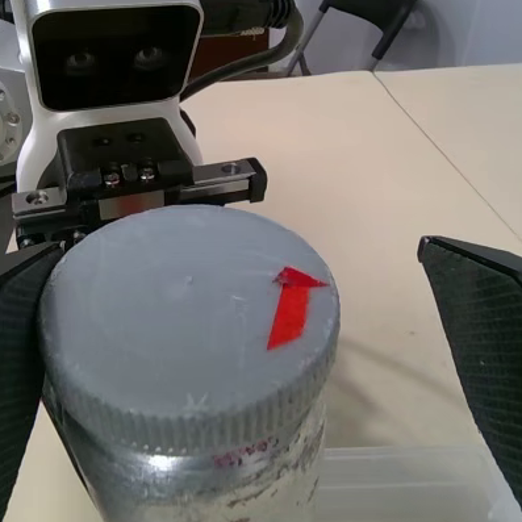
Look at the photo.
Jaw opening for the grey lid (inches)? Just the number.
1.7
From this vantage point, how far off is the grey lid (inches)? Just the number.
3.0
